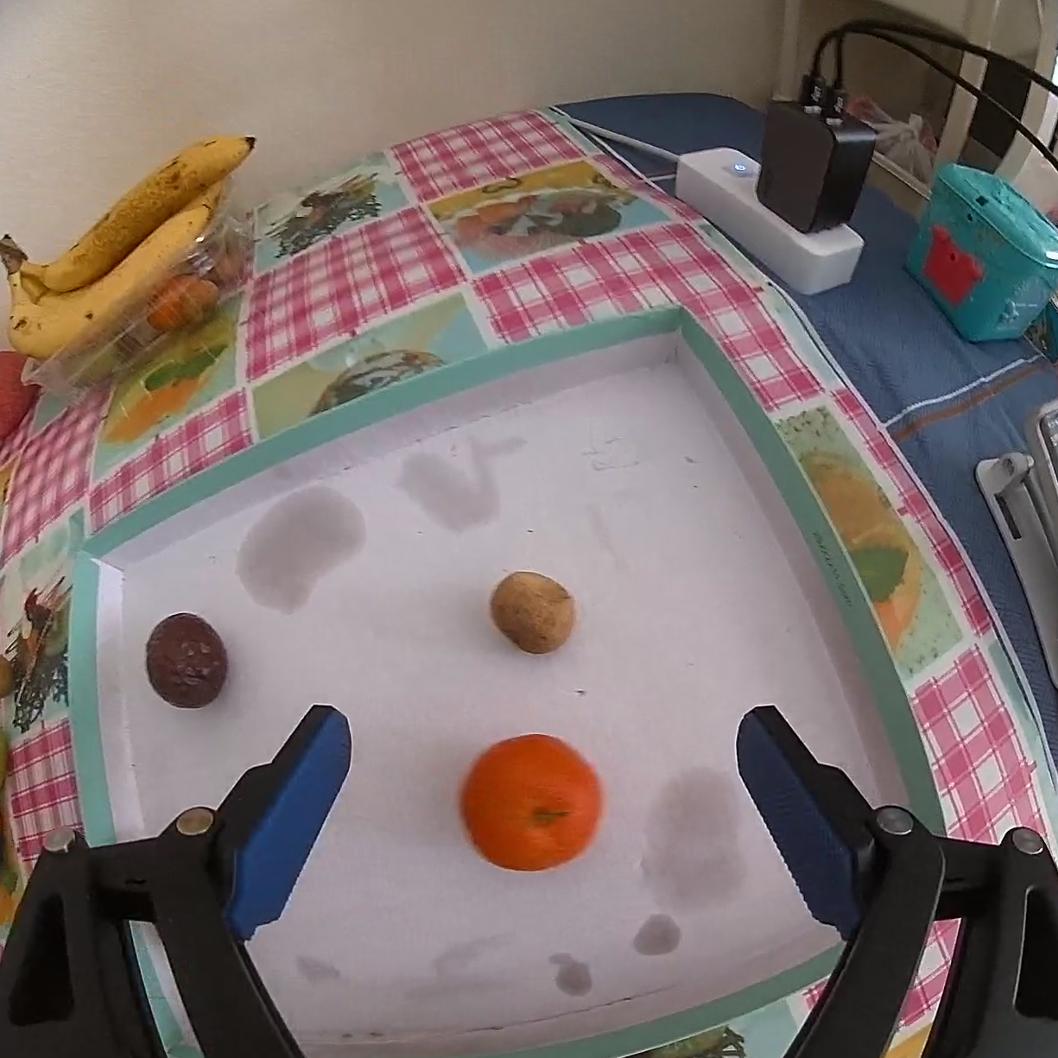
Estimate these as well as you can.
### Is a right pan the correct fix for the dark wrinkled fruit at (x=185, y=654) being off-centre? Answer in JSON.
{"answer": "no"}

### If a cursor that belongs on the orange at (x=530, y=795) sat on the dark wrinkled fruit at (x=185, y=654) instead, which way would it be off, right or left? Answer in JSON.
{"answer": "left"}

